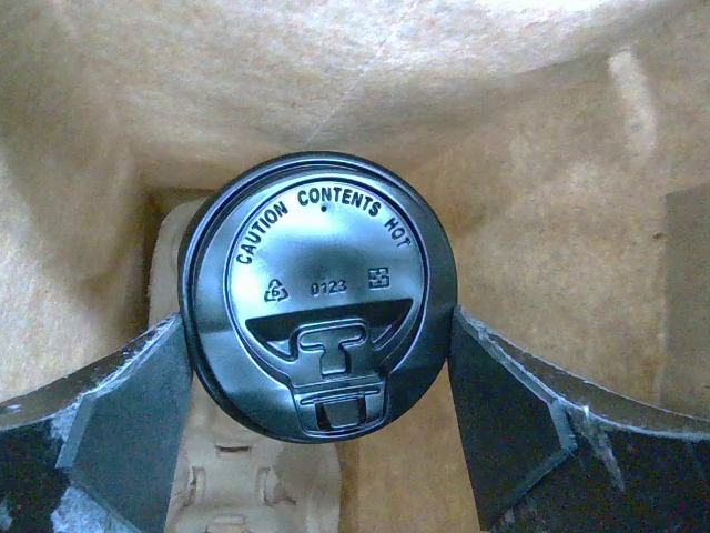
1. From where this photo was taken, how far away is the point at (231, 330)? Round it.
11cm
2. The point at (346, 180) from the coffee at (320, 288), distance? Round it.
3cm
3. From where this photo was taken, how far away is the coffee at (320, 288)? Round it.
12cm
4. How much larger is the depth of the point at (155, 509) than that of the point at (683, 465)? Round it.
4cm
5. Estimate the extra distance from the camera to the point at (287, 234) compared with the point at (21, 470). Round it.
7cm
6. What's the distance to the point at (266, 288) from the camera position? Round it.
11cm
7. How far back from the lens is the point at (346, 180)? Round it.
12cm
